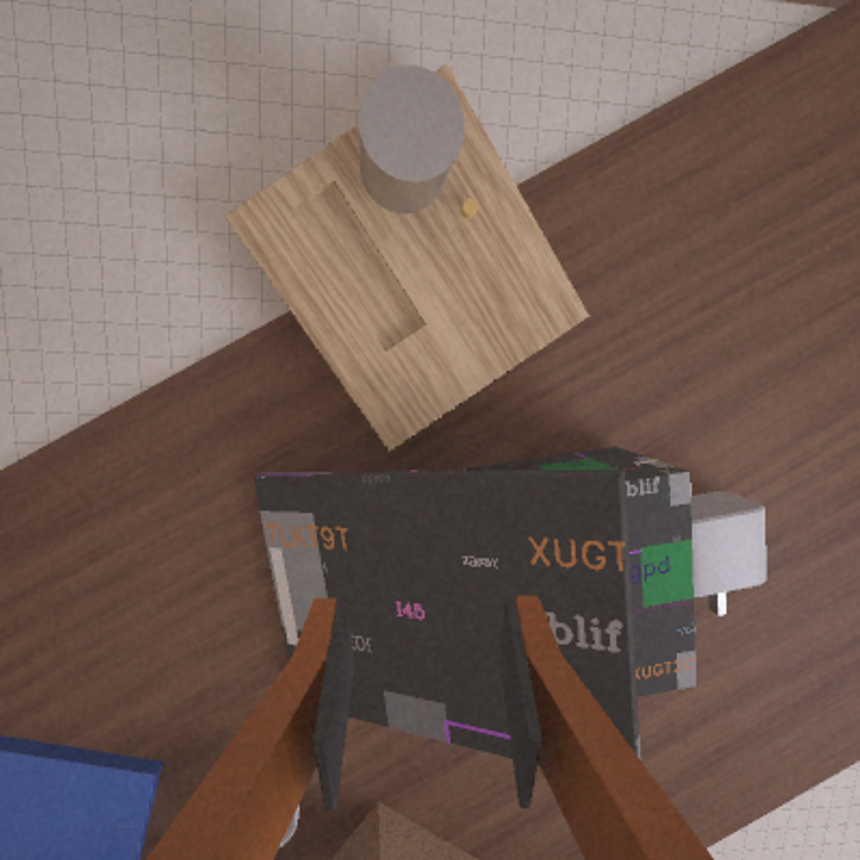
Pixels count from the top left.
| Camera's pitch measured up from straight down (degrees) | 10° |
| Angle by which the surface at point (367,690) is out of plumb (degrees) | 54° |
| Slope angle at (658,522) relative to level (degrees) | 0° |
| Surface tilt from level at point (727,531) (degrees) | 0° |
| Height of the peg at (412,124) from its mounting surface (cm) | 4 cm |
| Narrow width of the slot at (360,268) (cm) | 2 cm |
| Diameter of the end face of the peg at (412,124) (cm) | 3 cm |
